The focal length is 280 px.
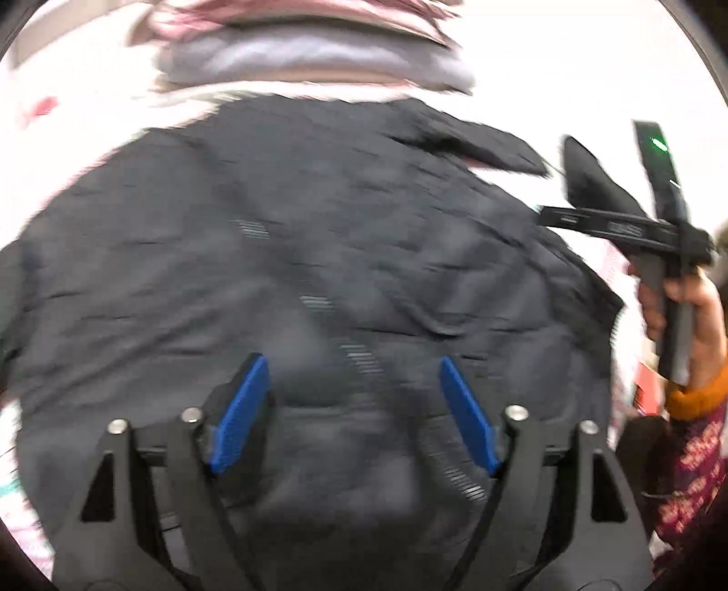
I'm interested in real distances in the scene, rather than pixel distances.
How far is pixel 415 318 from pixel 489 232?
5.45 inches

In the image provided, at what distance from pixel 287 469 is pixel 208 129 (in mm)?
439

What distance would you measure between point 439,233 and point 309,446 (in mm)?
217

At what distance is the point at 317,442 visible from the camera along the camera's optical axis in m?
0.157

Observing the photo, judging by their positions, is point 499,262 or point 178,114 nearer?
point 499,262

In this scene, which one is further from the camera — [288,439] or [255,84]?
[255,84]

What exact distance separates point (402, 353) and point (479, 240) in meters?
0.144

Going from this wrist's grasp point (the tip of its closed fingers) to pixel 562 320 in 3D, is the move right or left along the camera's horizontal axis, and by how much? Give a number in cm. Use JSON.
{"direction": "right", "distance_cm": 21.7}

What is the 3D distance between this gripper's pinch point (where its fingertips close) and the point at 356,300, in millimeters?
92

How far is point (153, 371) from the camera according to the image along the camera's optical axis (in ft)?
0.463

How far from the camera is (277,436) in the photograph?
15.3 cm

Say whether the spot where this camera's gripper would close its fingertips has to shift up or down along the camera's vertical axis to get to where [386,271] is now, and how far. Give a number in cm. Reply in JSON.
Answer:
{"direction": "up", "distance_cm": 5.1}

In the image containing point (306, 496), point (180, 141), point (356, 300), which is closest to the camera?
point (306, 496)

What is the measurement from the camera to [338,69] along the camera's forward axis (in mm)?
525

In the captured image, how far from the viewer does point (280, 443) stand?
15.1cm

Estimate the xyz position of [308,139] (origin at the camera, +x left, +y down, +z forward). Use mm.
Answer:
(63, -207, 340)

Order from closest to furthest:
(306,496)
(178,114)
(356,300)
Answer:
(306,496)
(356,300)
(178,114)

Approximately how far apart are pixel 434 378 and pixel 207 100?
26.08 inches

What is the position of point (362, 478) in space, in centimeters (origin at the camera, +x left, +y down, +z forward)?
(-0.6, 11.9, 14.7)

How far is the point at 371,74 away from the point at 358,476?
0.794 metres

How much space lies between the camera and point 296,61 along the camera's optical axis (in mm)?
475

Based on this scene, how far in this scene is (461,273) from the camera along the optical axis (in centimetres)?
24.1

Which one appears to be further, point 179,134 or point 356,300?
point 179,134

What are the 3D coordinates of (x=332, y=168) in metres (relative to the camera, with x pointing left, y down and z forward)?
(0.025, -0.143, 0.306)

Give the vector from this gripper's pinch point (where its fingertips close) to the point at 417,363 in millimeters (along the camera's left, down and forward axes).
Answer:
(-48, 19, 70)

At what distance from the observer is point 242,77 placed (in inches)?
17.53

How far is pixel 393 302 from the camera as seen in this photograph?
8.74 inches
